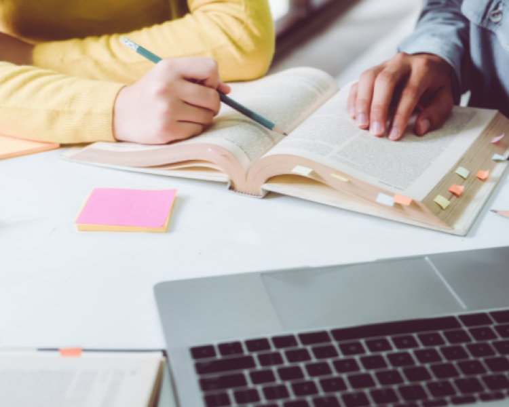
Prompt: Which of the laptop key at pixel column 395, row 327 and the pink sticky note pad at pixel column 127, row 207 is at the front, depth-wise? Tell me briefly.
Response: The laptop key is nearer.

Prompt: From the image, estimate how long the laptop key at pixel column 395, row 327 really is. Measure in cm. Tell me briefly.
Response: Approximately 8.5cm.

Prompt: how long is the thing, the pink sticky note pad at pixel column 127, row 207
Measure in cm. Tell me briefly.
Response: Somewhere around 7.7cm.

